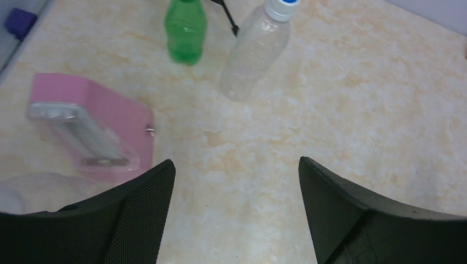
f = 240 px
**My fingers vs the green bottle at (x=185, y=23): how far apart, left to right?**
It comes to 6.9 centimetres left.

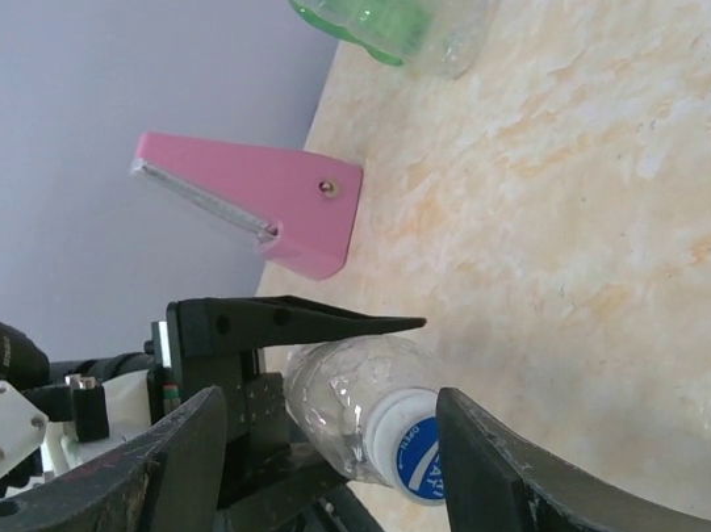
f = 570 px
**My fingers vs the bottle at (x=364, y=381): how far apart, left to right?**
It comes to 1.0 centimetres right.

